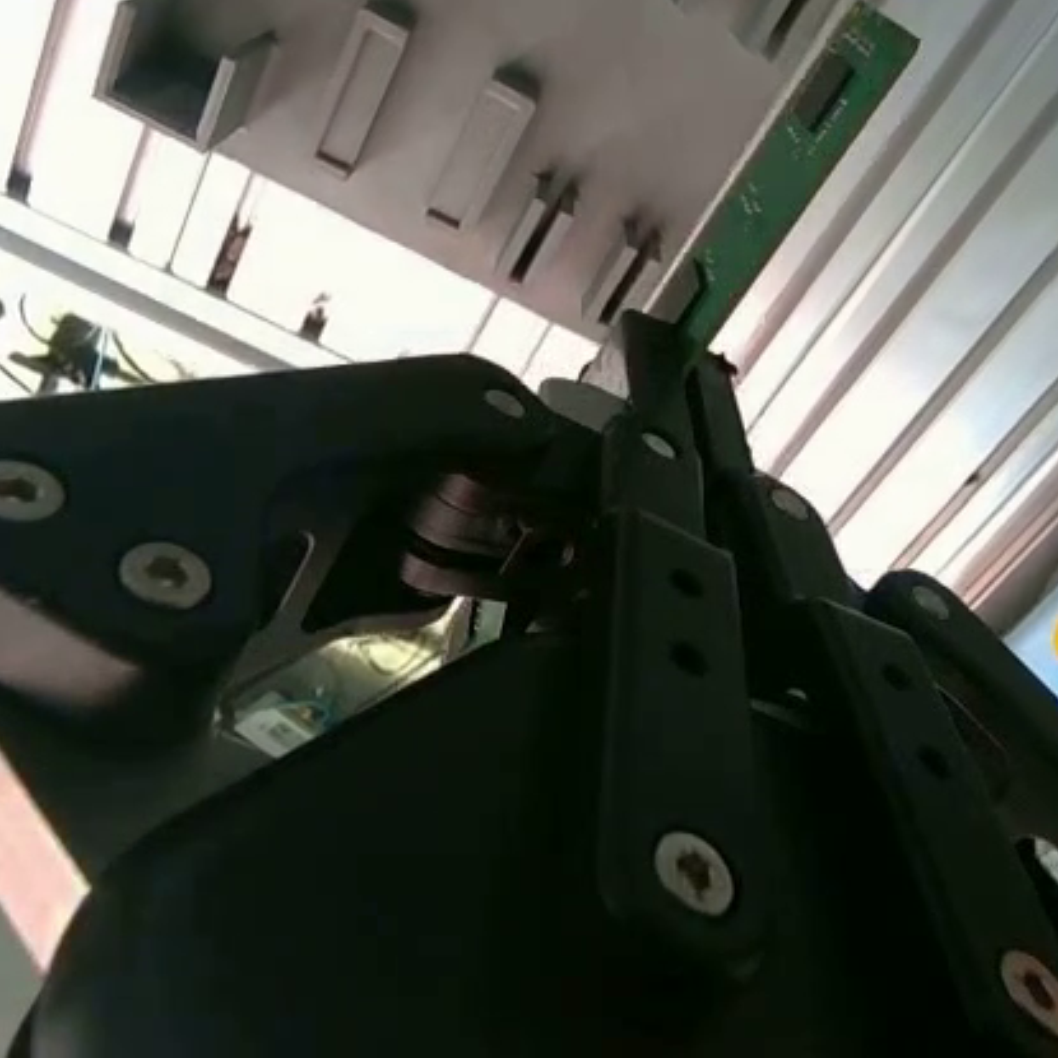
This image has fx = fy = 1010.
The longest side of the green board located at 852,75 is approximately 2.3 in.
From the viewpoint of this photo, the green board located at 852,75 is 6.3 in away.
